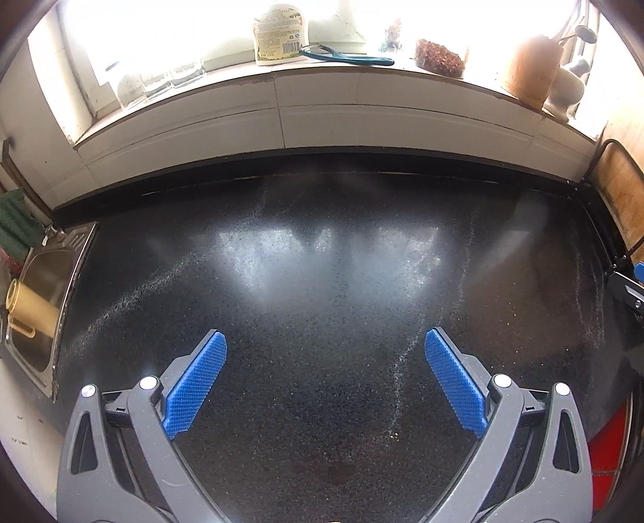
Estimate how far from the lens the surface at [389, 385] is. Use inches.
8.6 inches.
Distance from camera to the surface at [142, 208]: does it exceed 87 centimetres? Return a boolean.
False
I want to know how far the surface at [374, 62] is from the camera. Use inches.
9.1 inches.
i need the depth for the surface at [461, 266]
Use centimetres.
28.3 centimetres.
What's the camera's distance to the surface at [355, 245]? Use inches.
12.0 inches.
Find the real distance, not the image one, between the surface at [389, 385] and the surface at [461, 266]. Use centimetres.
17.3 centimetres.
